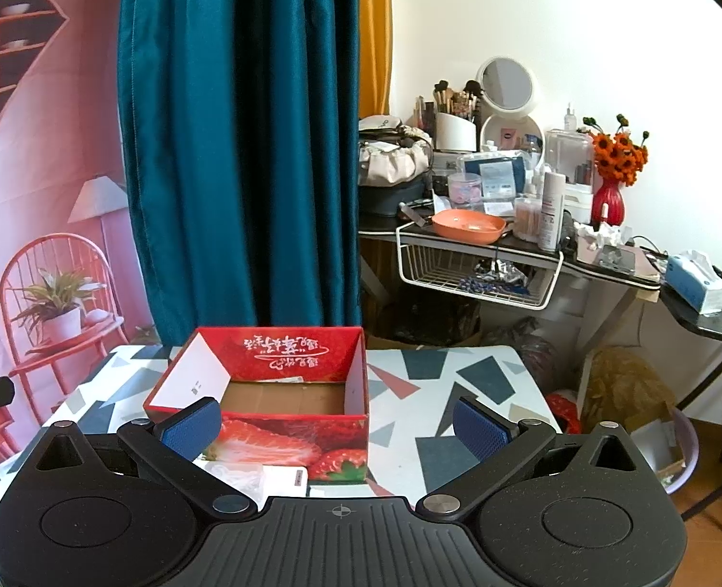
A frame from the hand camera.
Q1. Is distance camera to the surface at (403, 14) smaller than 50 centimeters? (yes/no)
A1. No

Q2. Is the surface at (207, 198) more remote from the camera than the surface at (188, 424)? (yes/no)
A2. Yes

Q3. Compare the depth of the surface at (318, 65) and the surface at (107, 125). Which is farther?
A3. The surface at (107, 125)

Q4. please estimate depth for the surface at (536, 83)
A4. 84.1 centimeters

